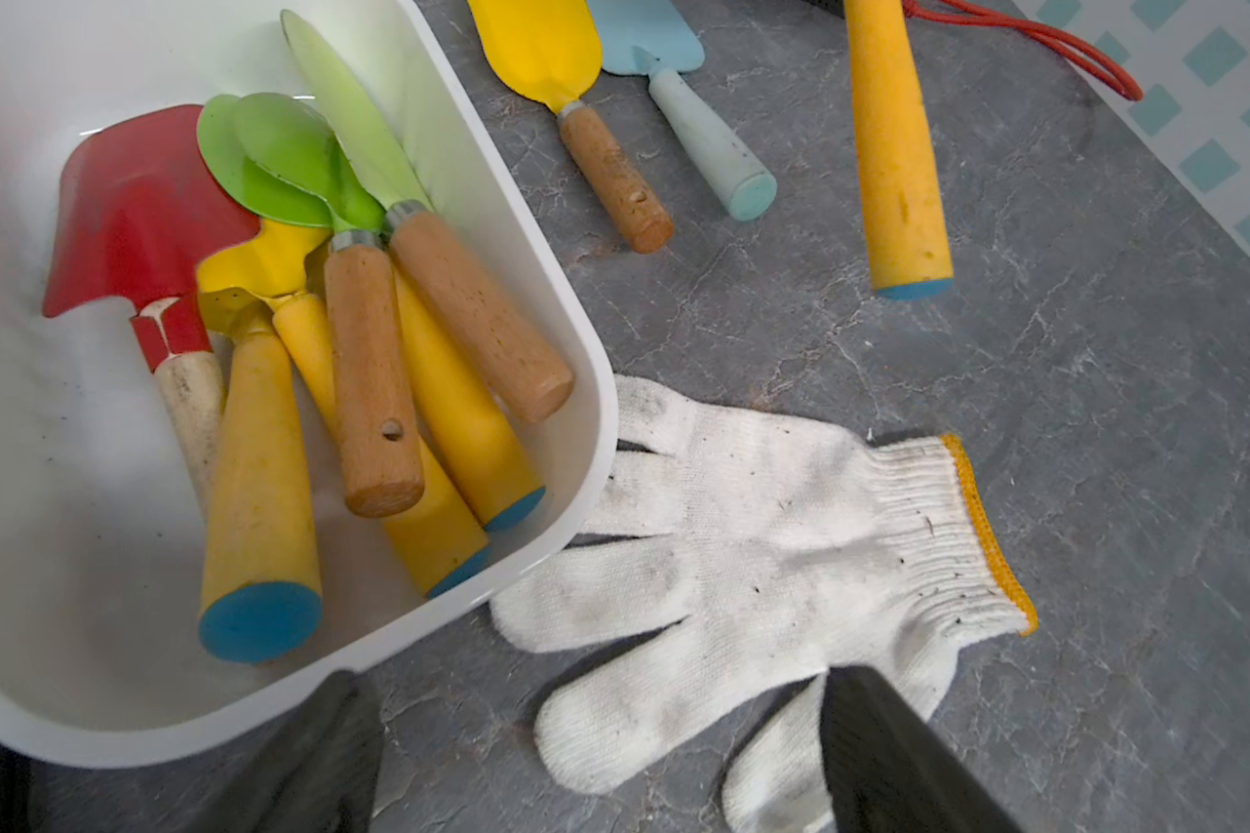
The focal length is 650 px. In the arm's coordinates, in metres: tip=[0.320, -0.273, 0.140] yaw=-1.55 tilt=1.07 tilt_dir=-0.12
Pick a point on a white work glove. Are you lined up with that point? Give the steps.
White work glove: at (811, 554)
Spot straight below the gripper: (488, 755)
Offset right in the image ≈ 0.116 m
Offset up in the image ≈ 0.063 m
Image right, in the arm's axes = (cos(yaw), sin(yaw)) = (cos(-1.55), sin(-1.55)) = (0.021, -1.000)
Image up, in the arm's axes = (-sin(yaw), cos(yaw)) = (1.000, 0.021)
Move = offset right × image right + offset up × image up = 0.116 × (0.021, -1.000) + 0.063 × (1.000, 0.021) = (0.065, -0.115) m
New position = tip + move = (0.320, -0.273) + (0.065, -0.115) = (0.385, -0.388) m
Distance to move = √(0.065² + (-0.115)²) = 0.132 m
Lined up (within 0.02 m)? 0.132 ≥ 0.02, so no
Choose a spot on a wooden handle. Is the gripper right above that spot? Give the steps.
Wooden handle: at (616, 179)
Spot straight below the gripper: (488, 755)
Offset right in the image ≈ 0.036 m
Offset up in the image ≈ 0.205 m
Image right, in the arm's axes = (cos(yaw), sin(yaw)) = (cos(-1.55), sin(-1.55)) = (0.021, -1.000)
Image up, in the arm's axes = (-sin(yaw), cos(yaw)) = (1.000, 0.021)
Move = offset right × image right + offset up × image up = 0.036 × (0.021, -1.000) + 0.205 × (1.000, 0.021) = (0.206, -0.032) m
New position = tip + move = (0.320, -0.273) + (0.206, -0.032) = (0.526, -0.305) m
Distance to move = √(0.206² + (-0.032)²) = 0.208 m
Lined up (within 0.02 m)? 0.208 ≥ 0.02, so no
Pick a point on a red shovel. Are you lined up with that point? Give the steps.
Red shovel: at (148, 217)
Spot straight below the gripper: (488, 755)
Offset right in the image ≈ -0.130 m
Offset up in the image ≈ 0.143 m
Image right, in the arm's axes = (cos(yaw), sin(yaw)) = (cos(-1.55), sin(-1.55)) = (0.021, -1.000)
Image up, in the arm's axes = (-sin(yaw), cos(yaw)) = (1.000, 0.021)
Move = offset right × image right + offset up × image up = -0.130 × (0.021, -1.000) + 0.143 × (1.000, 0.021) = (0.140, 0.133) m
New position = tip + move = (0.320, -0.273) + (0.140, 0.133) = (0.460, -0.140) m
Distance to move = √(0.140² + 0.133²) = 0.193 m
Lined up (within 0.02 m)? 0.193 ≥ 0.02, so no
